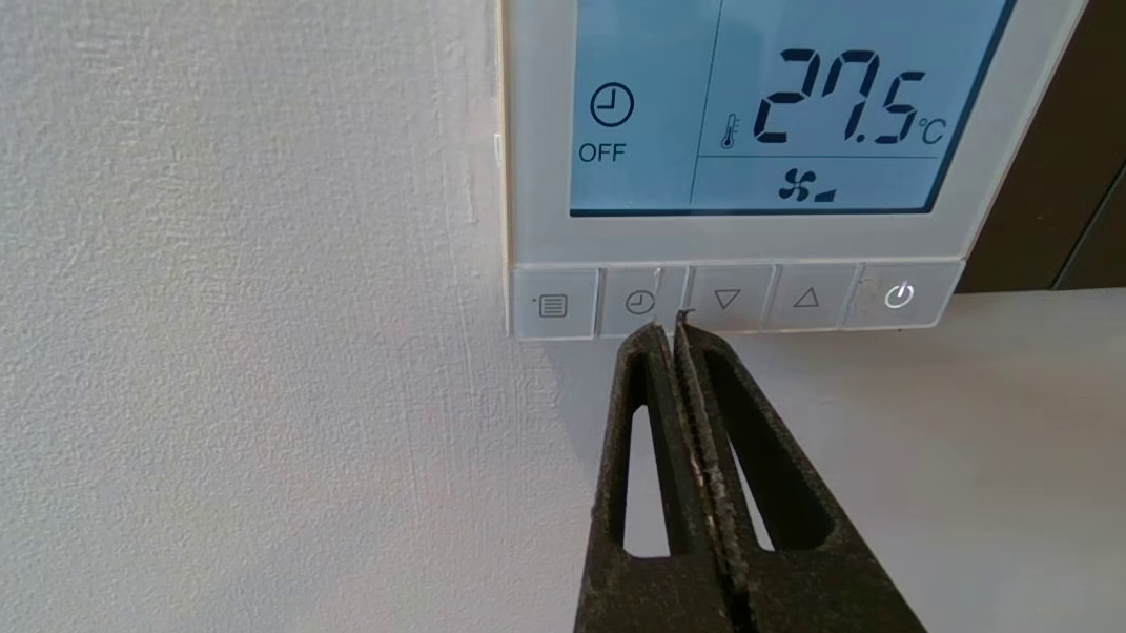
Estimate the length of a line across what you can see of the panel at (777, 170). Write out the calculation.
Real size ≈ 8.8 cm
Endpoints: (507, 170), (1007, 170)
Apparent size = 1007 - 507 = 500 px
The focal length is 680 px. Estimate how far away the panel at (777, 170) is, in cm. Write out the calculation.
Distance = focal length · real size / apparent size = 680 · 8.8 / 500 = 12.0 cm
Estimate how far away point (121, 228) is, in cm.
12.3
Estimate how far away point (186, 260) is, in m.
0.129
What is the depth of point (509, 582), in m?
0.201
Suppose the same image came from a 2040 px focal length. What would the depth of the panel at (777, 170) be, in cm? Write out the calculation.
Distance = focal length · real size / apparent size = 2040 · 8.8 / 500 = 35.9 cm
